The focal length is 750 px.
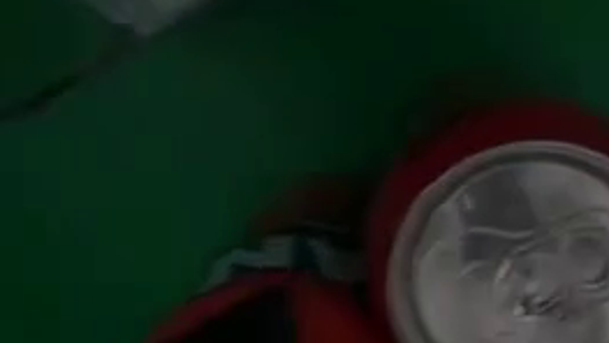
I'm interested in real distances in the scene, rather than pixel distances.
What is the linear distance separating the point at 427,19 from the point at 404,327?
136 mm

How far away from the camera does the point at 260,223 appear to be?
275mm

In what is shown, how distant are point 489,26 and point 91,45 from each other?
0.442 feet

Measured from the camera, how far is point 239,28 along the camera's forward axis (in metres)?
0.262

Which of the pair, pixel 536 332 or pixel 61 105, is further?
pixel 61 105

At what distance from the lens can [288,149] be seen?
26.9 centimetres

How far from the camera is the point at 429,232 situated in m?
0.142

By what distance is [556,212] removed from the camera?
0.136m

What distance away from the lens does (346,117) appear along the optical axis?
0.263 meters

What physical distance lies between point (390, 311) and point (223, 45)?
143mm

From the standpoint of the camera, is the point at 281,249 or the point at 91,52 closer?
the point at 281,249

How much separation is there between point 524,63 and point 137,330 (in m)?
0.171

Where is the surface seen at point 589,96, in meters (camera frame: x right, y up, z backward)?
(0.098, 0.026, -0.248)

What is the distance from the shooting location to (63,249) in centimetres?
29.0

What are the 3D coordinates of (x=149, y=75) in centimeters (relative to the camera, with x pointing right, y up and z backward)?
(-5.1, 3.3, -27.1)

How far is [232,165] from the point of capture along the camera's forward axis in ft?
0.896

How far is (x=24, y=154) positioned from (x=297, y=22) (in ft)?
0.353

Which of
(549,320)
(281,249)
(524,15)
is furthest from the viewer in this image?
(524,15)

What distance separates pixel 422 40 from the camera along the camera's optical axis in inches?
9.97

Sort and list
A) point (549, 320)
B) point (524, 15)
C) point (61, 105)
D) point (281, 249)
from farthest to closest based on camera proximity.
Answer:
point (61, 105)
point (524, 15)
point (281, 249)
point (549, 320)

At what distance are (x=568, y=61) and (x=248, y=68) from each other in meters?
0.109

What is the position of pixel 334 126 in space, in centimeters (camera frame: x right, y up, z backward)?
(1.1, 1.6, -26.4)

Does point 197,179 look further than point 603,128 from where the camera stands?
Yes
